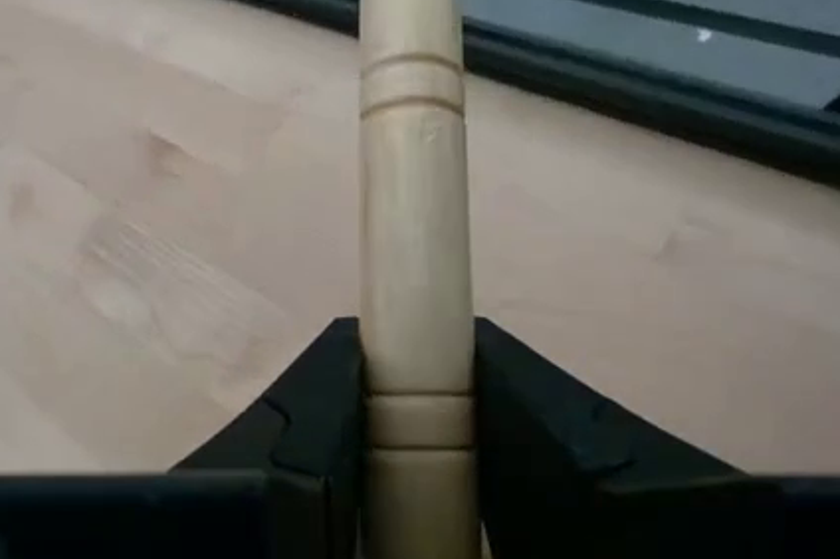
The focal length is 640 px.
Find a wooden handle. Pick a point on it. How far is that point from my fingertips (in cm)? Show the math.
Where the fingertips would meet: pixel (406, 342), depth: about 10.9 cm
Wooden handle: pixel (422, 538), depth: about 8.4 cm
Ahead = object depth - fingertip depth = 8.4 - 10.9 = -2.5 cm
Right of the fingertips: about 0.0 cm
Down from the fingertips: about 2.2 cm
Straight-line distance = sqrt(ahead^2 + right^2 + down^2) = sqrt((-2.5)^2 + 0.0^2 + 2.2^2) = 3.3 cm
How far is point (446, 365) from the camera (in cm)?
8.9
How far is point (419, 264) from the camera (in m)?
0.09
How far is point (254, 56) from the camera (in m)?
0.39
